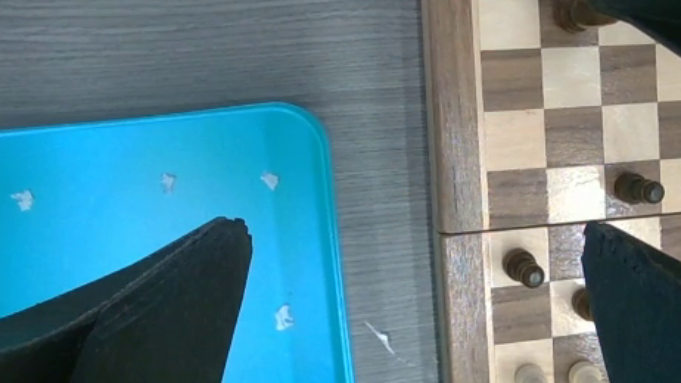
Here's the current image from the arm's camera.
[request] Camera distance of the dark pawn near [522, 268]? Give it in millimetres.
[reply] Approx. 269 mm
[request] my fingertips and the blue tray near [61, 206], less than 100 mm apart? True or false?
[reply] False
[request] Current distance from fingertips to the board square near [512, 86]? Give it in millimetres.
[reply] Approx. 151 mm
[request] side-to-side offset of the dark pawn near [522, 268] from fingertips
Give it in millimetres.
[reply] Right by 48 mm
